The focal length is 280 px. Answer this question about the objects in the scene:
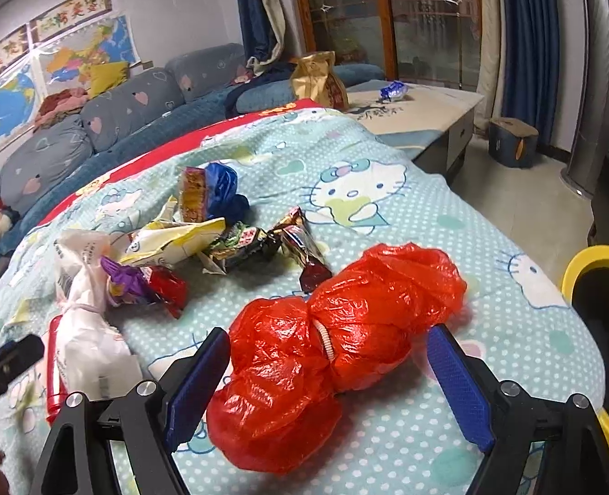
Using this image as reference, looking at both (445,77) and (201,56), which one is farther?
(201,56)

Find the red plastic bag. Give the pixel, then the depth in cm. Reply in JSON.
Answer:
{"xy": [325, 348], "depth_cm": 10.5}

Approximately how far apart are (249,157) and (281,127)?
0.245 ft

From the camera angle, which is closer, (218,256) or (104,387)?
(104,387)

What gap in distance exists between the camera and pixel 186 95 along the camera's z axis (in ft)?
7.43

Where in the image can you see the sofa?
[97,120]

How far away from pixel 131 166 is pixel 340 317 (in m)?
0.64

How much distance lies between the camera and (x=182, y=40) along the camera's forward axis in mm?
2225

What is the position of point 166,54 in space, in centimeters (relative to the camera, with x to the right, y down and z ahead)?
(-148.8, -203.4, 218.5)

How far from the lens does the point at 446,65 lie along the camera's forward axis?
167.8cm

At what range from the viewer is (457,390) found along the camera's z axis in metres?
0.07

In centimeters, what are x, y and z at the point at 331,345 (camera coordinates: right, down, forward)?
(1.0, 3.8, 10.5)

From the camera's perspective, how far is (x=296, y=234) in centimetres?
19.7

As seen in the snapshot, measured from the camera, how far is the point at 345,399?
117 millimetres

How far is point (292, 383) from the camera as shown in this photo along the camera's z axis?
0.287ft

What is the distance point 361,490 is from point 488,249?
0.17 meters

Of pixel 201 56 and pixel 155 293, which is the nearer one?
pixel 155 293

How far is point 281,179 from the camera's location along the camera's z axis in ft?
0.94

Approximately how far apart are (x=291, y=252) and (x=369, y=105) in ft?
3.41
